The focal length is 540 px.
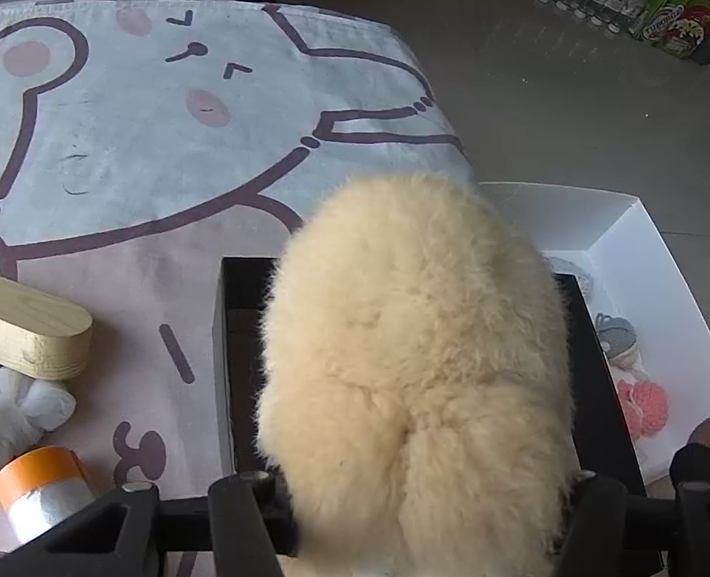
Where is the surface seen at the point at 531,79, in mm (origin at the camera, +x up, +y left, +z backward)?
(401, -322, -915)

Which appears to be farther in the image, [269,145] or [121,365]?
[269,145]

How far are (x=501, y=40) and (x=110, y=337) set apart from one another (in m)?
0.974

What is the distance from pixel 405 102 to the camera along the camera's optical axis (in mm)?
447

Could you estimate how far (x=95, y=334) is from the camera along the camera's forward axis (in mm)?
263

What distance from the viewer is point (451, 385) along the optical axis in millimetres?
98

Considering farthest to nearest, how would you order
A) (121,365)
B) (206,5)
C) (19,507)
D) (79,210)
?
1. (206,5)
2. (79,210)
3. (121,365)
4. (19,507)

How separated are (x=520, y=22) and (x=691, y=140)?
0.489m

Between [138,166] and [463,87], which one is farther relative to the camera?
[463,87]

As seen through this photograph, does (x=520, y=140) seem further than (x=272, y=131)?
Yes

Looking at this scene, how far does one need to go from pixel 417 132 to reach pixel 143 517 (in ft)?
1.297

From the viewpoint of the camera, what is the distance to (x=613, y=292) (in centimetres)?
62.7

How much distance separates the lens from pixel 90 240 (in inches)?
11.46

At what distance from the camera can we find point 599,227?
0.623 meters

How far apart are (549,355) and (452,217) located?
0.037 m

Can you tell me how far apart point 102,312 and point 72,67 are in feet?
0.758

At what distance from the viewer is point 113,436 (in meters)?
0.240

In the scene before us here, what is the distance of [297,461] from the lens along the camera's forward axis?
10.0 centimetres

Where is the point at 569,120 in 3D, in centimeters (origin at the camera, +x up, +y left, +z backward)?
(31.0, -37.6, -87.4)

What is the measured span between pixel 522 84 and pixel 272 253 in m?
0.754

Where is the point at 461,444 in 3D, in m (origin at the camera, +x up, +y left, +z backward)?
(-0.028, -0.019, -0.093)

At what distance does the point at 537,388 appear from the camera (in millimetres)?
101

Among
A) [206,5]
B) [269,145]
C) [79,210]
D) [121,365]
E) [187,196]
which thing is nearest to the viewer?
[121,365]
